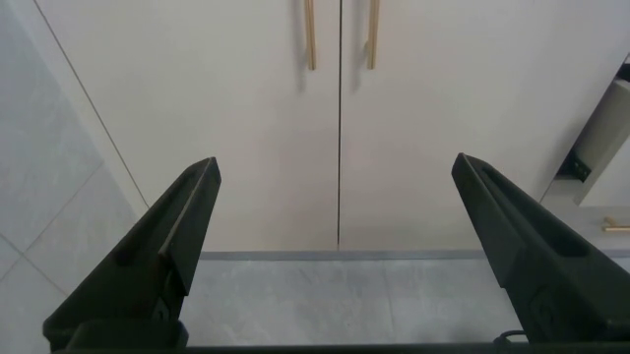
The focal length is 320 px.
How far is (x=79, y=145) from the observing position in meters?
0.526

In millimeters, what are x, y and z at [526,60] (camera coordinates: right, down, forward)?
(300, -170, 442)

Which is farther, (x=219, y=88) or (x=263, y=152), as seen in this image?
(x=263, y=152)

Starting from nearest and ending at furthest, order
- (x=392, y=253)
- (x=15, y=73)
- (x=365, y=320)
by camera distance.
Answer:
1. (x=15, y=73)
2. (x=365, y=320)
3. (x=392, y=253)

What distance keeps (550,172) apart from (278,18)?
0.543m

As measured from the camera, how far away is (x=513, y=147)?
1.777 ft

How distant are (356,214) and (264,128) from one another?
0.268m

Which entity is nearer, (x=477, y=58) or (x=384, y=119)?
(x=477, y=58)

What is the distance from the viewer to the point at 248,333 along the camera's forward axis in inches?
28.37

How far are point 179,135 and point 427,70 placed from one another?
40.8 centimetres

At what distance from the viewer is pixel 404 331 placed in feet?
2.335

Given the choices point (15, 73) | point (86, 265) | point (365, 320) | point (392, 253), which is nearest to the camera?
point (15, 73)

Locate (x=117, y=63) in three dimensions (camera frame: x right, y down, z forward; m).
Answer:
(-0.283, -0.171, 0.460)

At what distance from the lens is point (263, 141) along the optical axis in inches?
21.38

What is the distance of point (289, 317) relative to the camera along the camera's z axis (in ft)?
2.444

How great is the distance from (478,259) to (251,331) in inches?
23.48

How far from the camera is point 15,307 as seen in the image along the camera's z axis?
43.0cm

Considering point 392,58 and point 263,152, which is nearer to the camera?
point 392,58

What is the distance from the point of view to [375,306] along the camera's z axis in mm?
756

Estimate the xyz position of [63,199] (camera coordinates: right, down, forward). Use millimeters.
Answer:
(-395, 29, 500)

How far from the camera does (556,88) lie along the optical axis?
18.46 inches

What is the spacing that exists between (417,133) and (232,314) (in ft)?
1.913

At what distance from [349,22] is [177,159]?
0.374 meters
